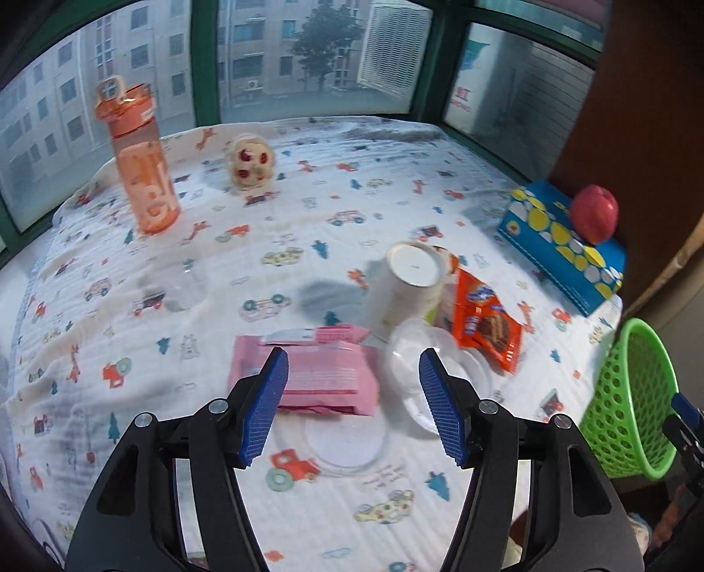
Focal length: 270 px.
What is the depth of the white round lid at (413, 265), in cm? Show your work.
Actual size: about 4.7 cm
Edges: (389, 253), (439, 278)
Size in the image = sqrt((439 - 389)^2 + (278 - 253)^2) = 56 px
Distance from the camera = focal length * actual size / size in the image = 270 * 4.7 / 56 = 22.7 cm
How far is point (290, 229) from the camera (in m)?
0.347
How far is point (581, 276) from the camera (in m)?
0.294
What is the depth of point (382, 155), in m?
0.523
